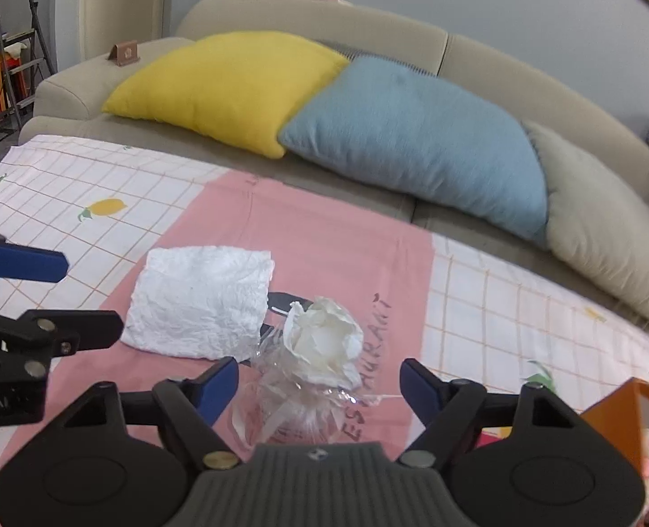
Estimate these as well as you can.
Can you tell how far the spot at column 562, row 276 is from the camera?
17.3 inches
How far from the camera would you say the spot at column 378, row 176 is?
17.9 inches
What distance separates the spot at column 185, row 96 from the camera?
18.4 inches
